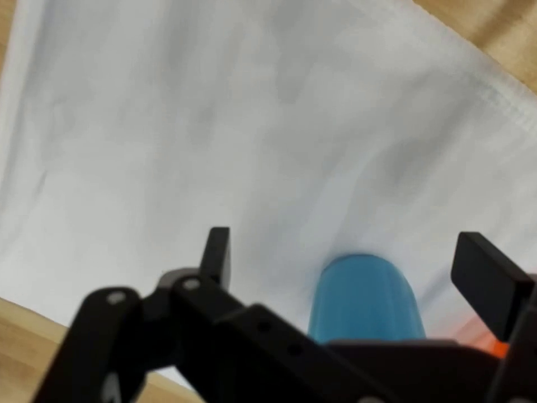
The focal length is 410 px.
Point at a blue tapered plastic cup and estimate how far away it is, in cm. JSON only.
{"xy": [364, 309], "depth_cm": 19.1}
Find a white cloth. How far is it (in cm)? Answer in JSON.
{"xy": [307, 122], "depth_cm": 20.1}
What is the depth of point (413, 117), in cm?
19.2
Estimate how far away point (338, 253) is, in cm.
24.0
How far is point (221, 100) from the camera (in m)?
0.202
